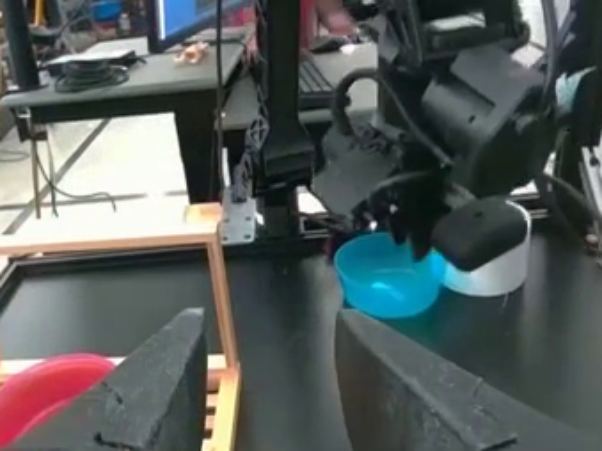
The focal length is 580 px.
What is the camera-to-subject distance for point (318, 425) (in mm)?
497

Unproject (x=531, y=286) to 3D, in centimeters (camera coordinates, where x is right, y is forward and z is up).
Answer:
(24.8, 66.5, -6.7)

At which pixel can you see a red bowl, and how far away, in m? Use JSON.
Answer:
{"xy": [45, 396], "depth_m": 0.459}

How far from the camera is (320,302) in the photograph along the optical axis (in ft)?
2.152

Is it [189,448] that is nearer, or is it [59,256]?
[189,448]

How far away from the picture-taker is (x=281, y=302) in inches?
25.94

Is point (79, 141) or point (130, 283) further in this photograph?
point (79, 141)

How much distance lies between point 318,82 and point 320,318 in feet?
2.309

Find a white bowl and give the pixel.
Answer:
(496, 260)

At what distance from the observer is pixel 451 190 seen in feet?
1.508

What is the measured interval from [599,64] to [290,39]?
32.5 centimetres

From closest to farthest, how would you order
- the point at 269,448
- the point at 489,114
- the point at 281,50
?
the point at 489,114, the point at 269,448, the point at 281,50

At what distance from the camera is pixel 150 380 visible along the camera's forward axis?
0.072 meters

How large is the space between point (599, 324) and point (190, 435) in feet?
2.001

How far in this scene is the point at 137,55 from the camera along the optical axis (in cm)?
129.1

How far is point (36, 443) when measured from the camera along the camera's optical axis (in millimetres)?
55

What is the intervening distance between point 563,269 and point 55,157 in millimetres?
3429

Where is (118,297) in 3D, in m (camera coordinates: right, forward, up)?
(-0.226, 0.685, -0.089)

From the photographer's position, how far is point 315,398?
524 mm
